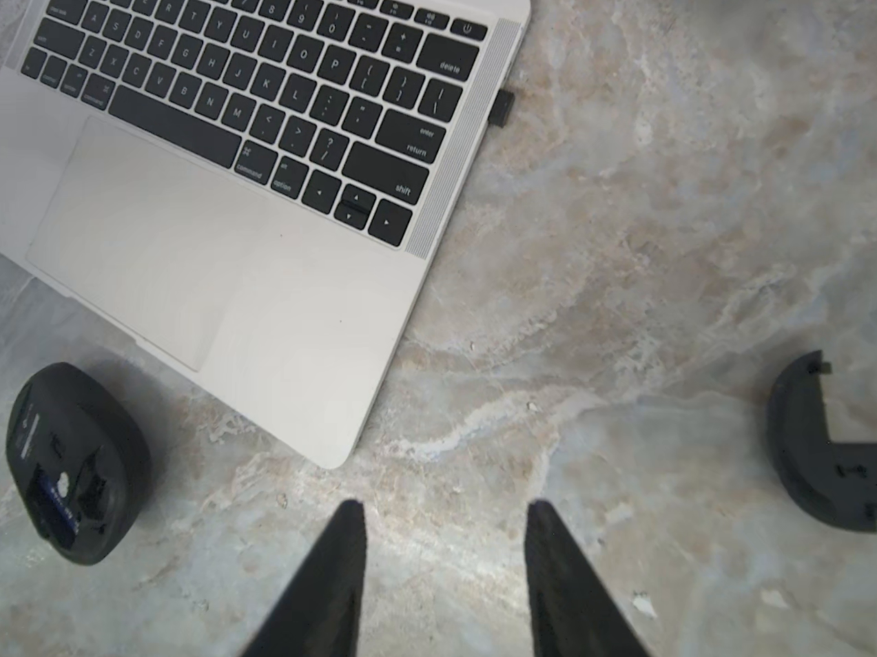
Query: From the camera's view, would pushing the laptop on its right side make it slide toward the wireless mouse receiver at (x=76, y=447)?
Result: yes
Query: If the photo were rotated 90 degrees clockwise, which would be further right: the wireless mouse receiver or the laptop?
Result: the laptop
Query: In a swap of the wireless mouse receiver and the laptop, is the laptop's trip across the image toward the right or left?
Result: left
